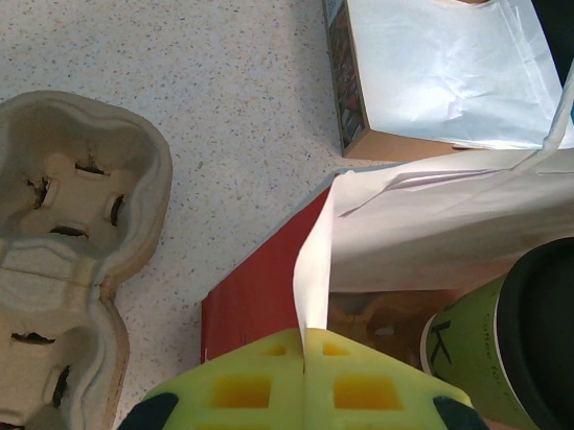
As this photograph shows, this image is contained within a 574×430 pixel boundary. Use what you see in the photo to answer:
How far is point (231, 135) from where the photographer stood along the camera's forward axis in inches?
14.72

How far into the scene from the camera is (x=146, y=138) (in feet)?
0.835

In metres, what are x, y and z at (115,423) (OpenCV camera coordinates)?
(-0.116, 0.141, 0.281)

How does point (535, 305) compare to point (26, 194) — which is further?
point (26, 194)

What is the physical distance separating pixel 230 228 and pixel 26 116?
166 millimetres

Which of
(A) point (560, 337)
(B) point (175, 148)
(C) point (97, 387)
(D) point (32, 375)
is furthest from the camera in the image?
(B) point (175, 148)

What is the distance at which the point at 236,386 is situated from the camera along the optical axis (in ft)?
0.237

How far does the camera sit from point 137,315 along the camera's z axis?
0.307 metres

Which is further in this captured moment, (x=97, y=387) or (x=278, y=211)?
(x=278, y=211)

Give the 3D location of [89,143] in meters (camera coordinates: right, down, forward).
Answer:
(-0.125, -0.046, 0.259)

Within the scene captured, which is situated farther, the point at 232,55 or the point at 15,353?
the point at 232,55

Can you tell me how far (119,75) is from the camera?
36.0cm

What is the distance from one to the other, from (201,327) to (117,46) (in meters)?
0.261

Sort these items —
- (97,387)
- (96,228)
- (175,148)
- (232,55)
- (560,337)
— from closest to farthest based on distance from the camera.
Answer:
(560,337), (97,387), (96,228), (175,148), (232,55)

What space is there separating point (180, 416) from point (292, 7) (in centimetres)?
46.3

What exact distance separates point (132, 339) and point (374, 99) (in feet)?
0.966

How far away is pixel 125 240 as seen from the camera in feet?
0.761

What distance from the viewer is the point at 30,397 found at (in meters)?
0.231

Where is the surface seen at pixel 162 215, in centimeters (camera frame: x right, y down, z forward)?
(-7.6, 0.0, 25.2)

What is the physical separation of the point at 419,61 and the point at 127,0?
29.8cm

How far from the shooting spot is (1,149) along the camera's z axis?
0.226 metres

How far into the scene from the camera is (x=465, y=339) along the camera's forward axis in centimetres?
18.3

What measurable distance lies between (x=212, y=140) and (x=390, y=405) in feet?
1.069
